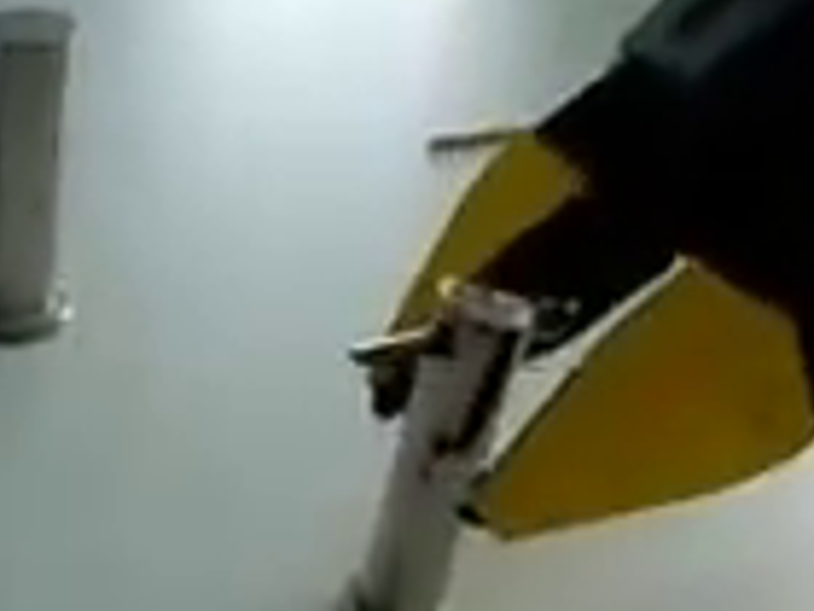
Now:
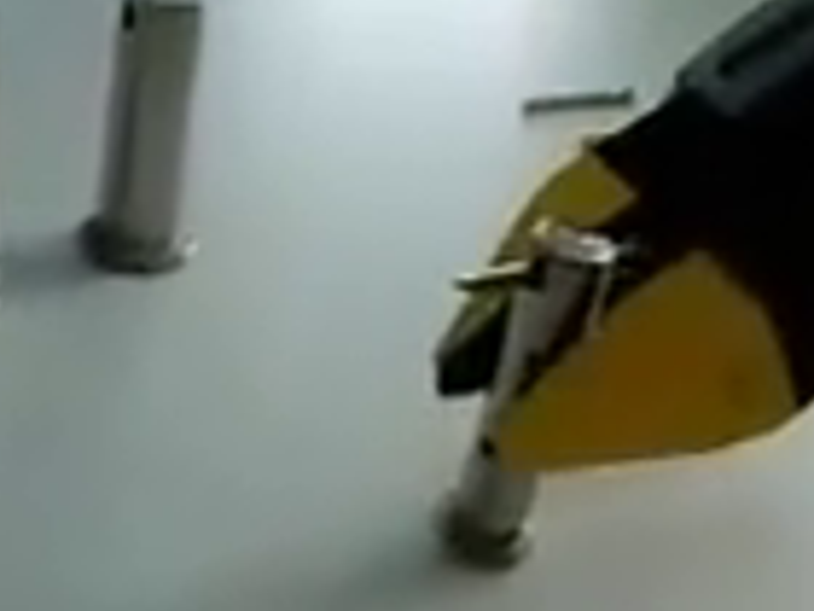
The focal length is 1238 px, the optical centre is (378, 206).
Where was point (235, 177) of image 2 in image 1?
[136, 230]
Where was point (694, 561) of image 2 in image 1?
out of view
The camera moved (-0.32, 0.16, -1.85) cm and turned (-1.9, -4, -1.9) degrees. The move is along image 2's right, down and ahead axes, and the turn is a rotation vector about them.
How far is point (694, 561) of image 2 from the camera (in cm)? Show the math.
Same point in image 1: out of view, so can't triangulate
Depth by eye ≈ 22.6 cm
